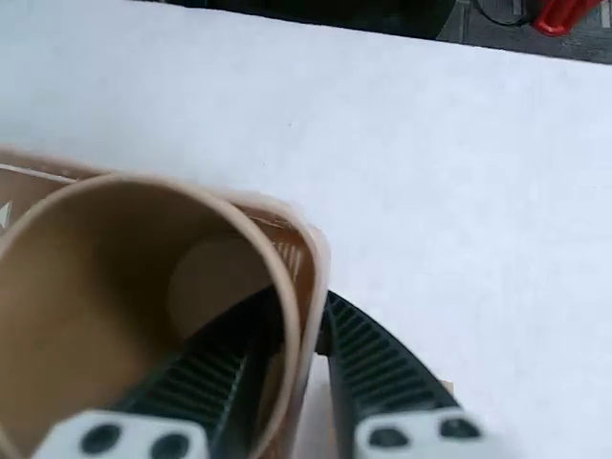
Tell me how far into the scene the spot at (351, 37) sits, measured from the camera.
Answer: 309 millimeters.
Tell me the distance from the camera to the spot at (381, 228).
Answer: 275 millimeters.
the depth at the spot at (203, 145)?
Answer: 290 millimeters.
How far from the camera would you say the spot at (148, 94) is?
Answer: 300 millimeters.
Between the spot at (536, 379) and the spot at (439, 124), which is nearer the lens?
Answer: The spot at (536, 379).
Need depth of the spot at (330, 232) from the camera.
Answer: 274 millimeters.
